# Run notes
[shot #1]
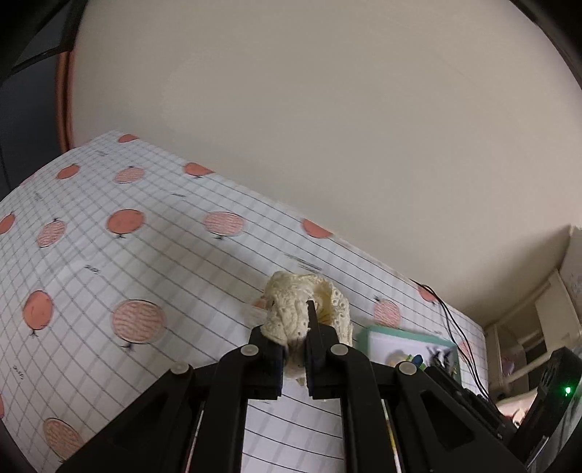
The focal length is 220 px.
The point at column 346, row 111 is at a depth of 35 cm.
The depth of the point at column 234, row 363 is 7 cm.
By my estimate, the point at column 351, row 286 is 37 cm from the camera.
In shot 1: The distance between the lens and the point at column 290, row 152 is 43 cm.
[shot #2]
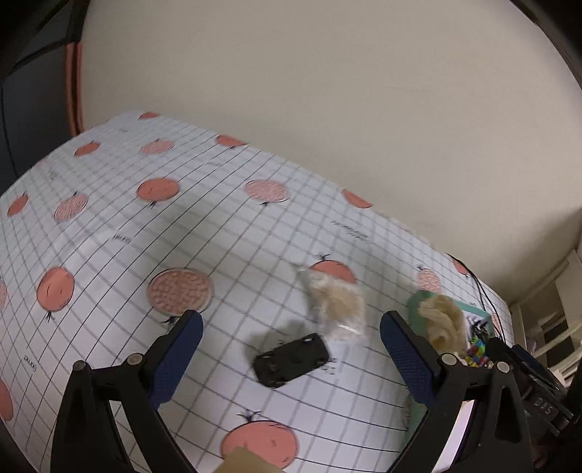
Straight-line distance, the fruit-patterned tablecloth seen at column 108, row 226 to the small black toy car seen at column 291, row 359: 28 cm.
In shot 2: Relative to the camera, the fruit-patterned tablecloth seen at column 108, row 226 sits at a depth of 23 cm.
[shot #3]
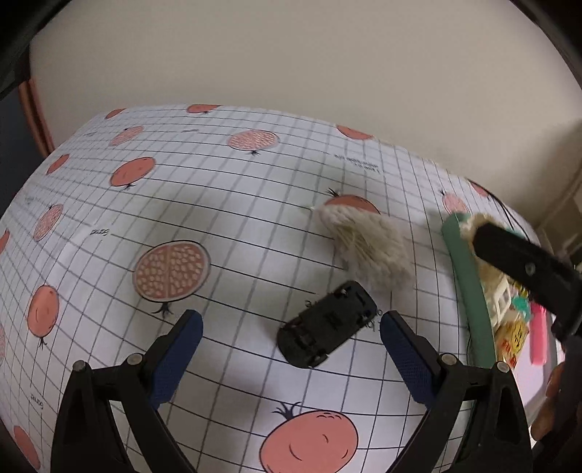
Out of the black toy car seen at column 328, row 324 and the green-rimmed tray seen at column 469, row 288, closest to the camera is the black toy car.
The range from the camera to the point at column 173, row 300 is 16 cm.
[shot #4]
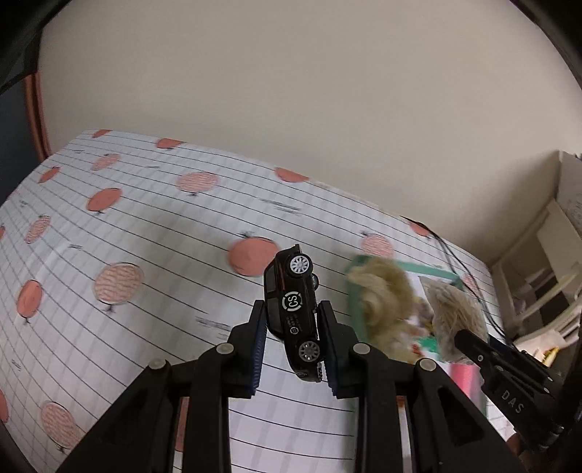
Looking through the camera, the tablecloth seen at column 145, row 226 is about 27 cm away.
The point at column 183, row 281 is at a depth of 24 cm.
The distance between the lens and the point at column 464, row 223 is 44 cm.
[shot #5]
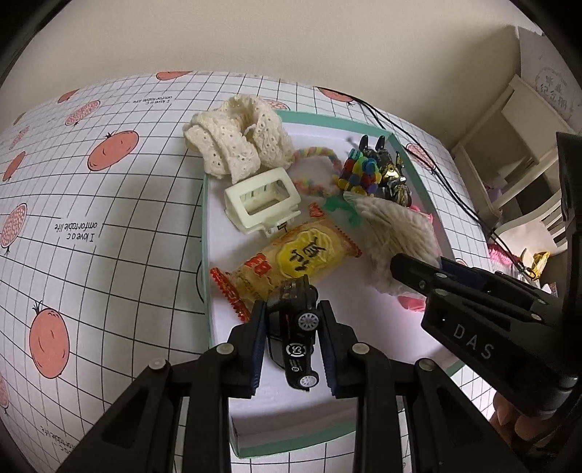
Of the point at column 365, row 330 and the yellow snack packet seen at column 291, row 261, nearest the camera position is the yellow snack packet seen at column 291, row 261.
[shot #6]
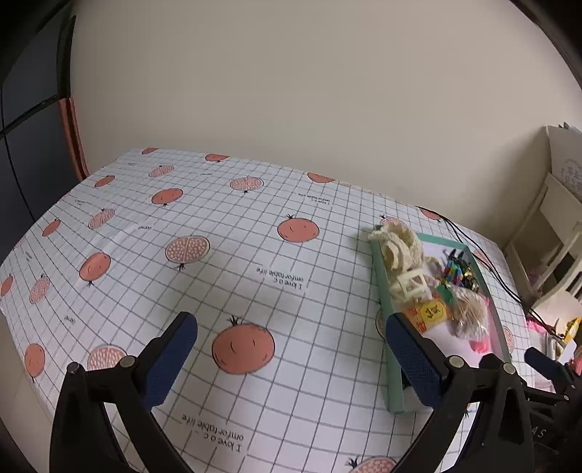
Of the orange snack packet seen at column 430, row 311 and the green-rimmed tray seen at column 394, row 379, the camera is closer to the green-rimmed tray.
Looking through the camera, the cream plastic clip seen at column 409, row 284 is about 28 cm away.
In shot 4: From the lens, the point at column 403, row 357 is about 21 cm away.
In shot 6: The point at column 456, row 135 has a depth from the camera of 38 cm.
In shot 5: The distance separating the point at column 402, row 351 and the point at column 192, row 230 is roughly 21 cm.
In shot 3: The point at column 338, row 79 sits 32 cm from the camera.
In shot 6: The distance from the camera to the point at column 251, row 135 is 56 cm.
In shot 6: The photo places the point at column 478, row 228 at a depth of 49 cm.
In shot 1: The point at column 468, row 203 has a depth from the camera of 35 cm.
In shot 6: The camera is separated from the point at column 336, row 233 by 38 cm.
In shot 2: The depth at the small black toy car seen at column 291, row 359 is 18 cm.
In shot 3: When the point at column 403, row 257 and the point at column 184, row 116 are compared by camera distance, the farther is the point at column 184, row 116.
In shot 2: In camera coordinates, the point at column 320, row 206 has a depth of 37 cm.
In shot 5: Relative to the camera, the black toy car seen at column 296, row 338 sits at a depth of 10 cm.
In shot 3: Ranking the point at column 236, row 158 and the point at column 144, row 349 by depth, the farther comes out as the point at column 236, row 158.
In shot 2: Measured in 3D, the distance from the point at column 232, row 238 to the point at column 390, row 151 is 35 cm.
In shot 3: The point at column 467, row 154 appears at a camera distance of 34 cm.
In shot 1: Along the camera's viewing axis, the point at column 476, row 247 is 39 cm out.
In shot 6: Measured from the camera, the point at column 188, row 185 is 45 cm away.
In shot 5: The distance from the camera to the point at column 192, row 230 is 17 cm.
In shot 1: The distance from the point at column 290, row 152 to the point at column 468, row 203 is 39 cm.
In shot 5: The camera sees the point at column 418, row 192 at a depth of 23 cm.
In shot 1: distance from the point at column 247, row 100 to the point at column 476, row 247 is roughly 61 cm
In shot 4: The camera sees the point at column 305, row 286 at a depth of 11 cm.
